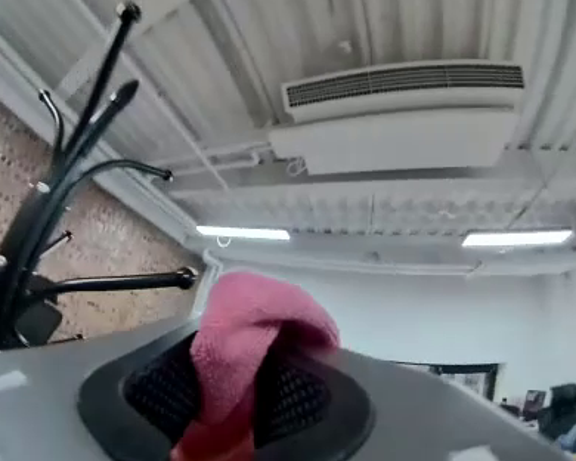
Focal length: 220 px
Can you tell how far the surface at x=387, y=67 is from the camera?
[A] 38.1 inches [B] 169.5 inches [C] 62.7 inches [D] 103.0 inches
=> [A] 38.1 inches
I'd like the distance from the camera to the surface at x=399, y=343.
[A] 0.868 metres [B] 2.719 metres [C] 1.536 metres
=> [B] 2.719 metres
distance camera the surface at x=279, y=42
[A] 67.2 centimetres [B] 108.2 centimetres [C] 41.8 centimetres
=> [B] 108.2 centimetres
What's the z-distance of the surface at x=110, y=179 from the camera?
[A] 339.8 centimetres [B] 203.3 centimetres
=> [B] 203.3 centimetres
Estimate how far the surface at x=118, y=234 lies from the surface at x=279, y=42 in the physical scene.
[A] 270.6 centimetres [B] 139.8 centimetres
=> [A] 270.6 centimetres
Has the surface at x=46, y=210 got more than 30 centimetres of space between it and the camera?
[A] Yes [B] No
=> [B] No
